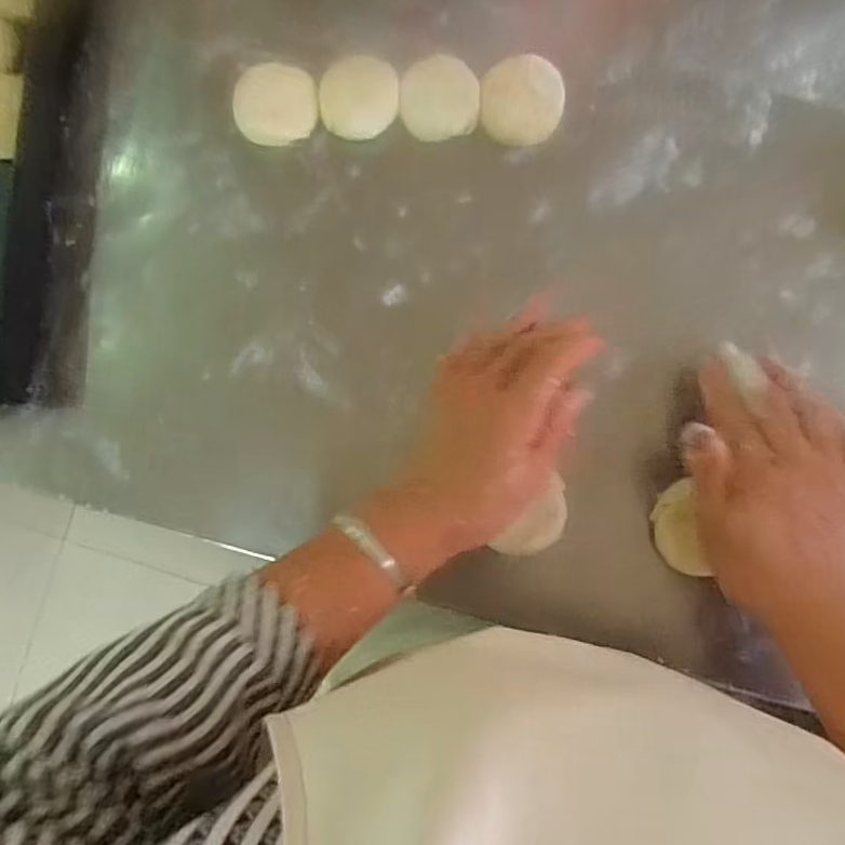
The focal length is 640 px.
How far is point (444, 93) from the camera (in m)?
0.446
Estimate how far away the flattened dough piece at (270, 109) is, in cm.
46.1
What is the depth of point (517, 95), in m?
0.435
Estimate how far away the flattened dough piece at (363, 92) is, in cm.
46.0
